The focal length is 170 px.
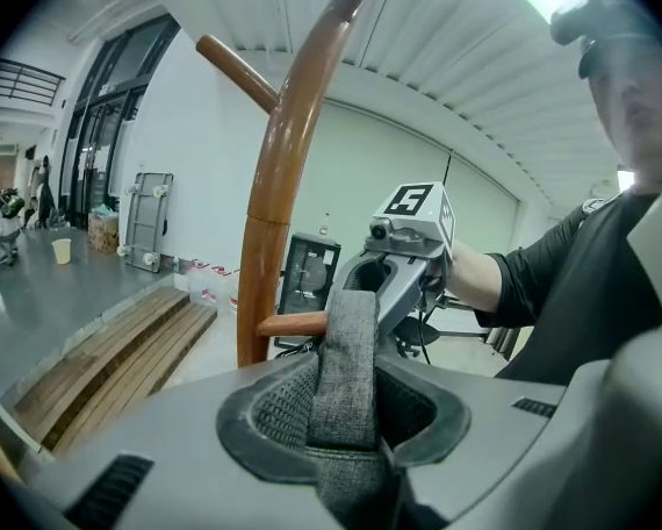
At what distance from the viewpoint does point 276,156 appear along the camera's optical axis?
0.108 metres

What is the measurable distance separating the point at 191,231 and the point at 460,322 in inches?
159.76

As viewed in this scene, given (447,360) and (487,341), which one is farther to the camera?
(487,341)

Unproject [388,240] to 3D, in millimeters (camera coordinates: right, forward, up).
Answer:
(64, 188, 28)

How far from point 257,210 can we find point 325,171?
78.46 inches

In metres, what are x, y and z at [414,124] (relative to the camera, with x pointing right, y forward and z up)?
(0.977, 1.664, 1.701)

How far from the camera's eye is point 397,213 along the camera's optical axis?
7.21 inches

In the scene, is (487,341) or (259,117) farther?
(487,341)

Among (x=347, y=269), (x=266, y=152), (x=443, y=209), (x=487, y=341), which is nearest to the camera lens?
(x=266, y=152)

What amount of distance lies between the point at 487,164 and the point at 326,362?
3186 millimetres

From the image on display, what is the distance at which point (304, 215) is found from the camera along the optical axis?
194.7 cm

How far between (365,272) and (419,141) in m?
2.465

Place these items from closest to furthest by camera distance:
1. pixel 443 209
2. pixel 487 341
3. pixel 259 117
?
pixel 443 209 → pixel 259 117 → pixel 487 341

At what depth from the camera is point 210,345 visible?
4.482ft

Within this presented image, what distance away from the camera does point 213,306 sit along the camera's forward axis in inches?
70.27

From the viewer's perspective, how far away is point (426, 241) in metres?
0.166

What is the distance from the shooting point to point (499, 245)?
224.3cm

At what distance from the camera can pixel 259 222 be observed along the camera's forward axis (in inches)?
4.62

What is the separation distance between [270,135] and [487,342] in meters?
3.990

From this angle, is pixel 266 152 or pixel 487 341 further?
pixel 487 341

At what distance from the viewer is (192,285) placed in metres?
1.718

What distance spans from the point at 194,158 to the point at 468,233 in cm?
365.6

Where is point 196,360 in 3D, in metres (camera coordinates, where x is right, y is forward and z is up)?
(-1.128, 1.154, -0.788)
